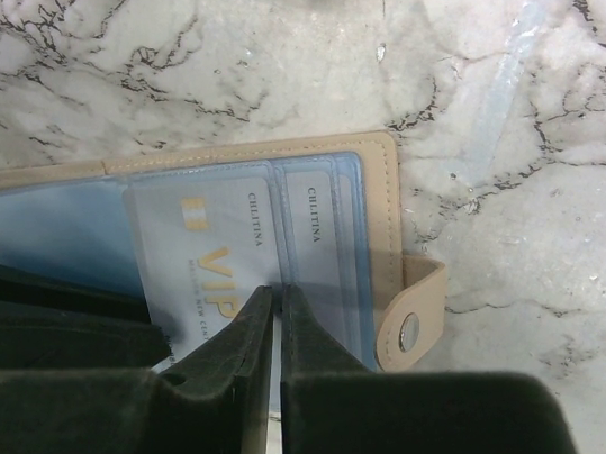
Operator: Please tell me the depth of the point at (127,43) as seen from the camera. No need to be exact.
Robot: 15 cm
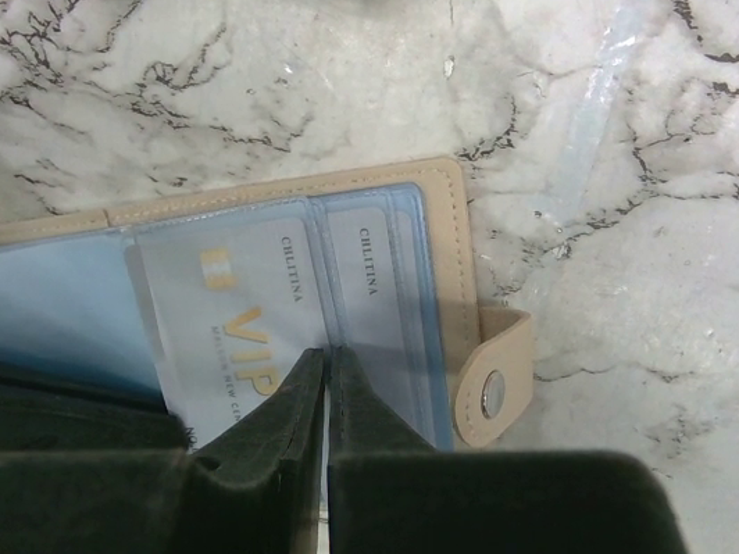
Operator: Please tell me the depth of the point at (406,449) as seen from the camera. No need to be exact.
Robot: 8 cm
